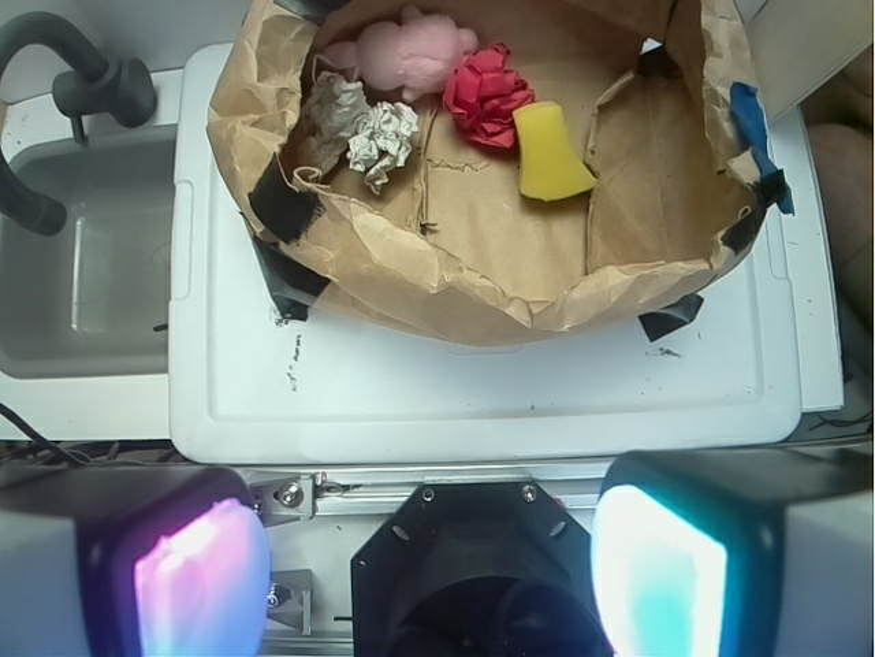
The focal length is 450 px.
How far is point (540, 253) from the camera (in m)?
0.29
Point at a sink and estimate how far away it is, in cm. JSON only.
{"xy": [84, 259], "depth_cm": 39.5}
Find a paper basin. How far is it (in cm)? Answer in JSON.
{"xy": [451, 294], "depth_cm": 17.2}
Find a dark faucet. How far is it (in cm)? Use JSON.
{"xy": [75, 89], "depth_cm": 29.5}
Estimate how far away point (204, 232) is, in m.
0.30
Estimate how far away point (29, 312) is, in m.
0.36
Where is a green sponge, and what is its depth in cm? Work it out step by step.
Location: (553, 152)
Endpoints: (528, 106), (563, 198)
Size in pixels = sqrt((563 - 528)^2 + (198 - 106)^2) = 98 px
Physical size: about 5.6 cm
Distance from the camera = focal length * physical size / size in pixels = 450 * 5.6 / 98 = 25.7 cm
